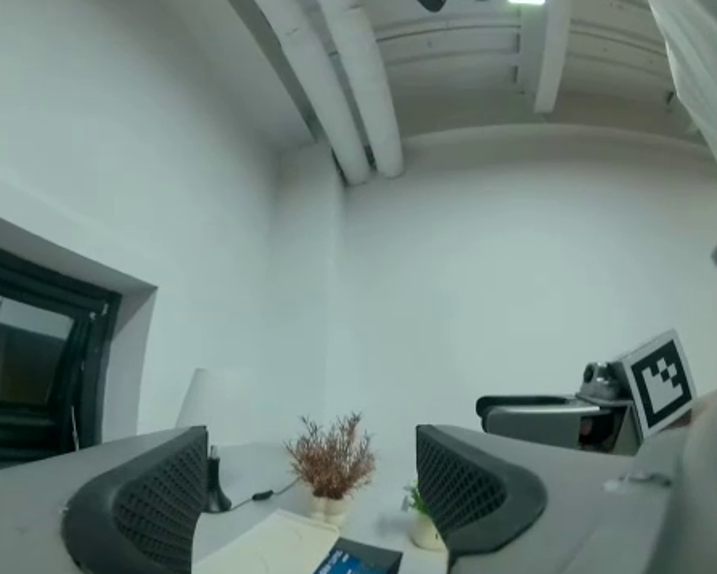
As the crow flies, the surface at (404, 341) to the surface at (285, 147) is 1.42 m.
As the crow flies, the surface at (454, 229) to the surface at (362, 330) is 0.72 m.
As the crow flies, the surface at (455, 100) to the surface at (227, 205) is 1.62 m.
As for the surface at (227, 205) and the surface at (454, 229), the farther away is the surface at (454, 229).
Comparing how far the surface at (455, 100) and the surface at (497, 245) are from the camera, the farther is the surface at (455, 100).
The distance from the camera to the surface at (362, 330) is 1.22 m.
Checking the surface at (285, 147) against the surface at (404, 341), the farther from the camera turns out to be the surface at (285, 147).
